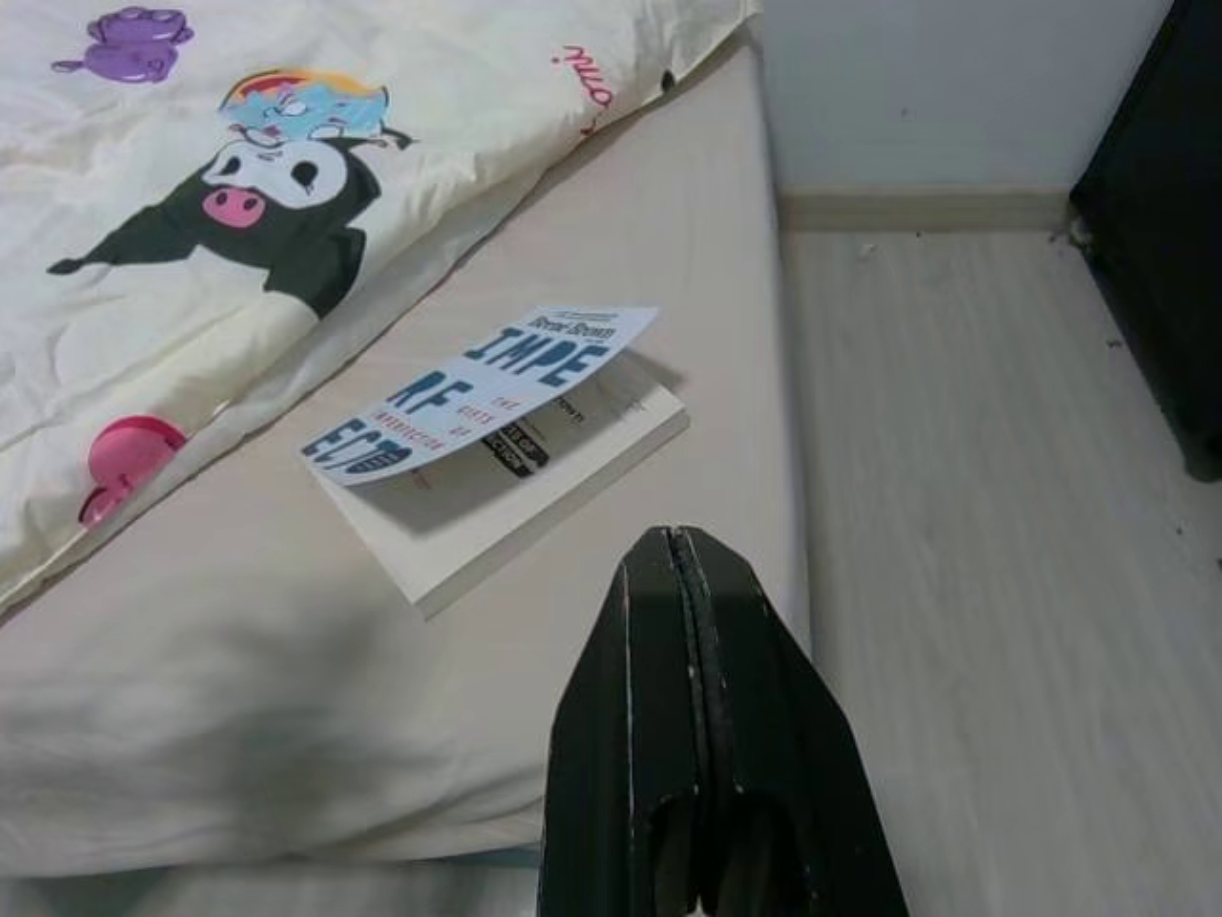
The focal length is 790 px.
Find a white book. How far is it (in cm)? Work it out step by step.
Position in the image: (443, 524)
Endpoints: (371, 549), (631, 357)
Size in the image = √((631 − 371)² + (549 − 357)²) = 323 px
Actual size ≈ 20.0 cm
Depth = focal length × actual size ÷ size in the image = 790 × 20.0 ÷ 323 = 48.9 cm
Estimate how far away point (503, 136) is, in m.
0.595
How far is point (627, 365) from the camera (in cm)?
50.8
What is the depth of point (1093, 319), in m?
1.037
